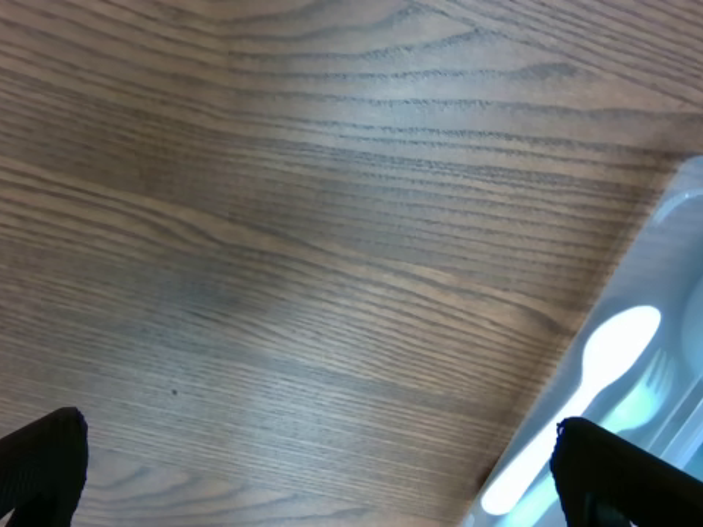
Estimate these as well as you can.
Based on this photo, what's the distance between the white spoon @ <586, 388> and the surface at <286, 397>? Tell me briefly. Around 181 millimetres.
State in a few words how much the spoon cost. Can't tell from the photo
What's the camera depth reading for the white spoon @ <586, 388>? Tell me briefly. 295 millimetres or so.
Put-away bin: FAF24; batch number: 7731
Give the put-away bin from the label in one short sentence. The put-away bin is FAF24.
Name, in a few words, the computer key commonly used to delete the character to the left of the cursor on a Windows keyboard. The Backspace key
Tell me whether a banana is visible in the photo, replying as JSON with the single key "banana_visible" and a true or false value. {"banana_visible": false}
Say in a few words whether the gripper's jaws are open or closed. Open
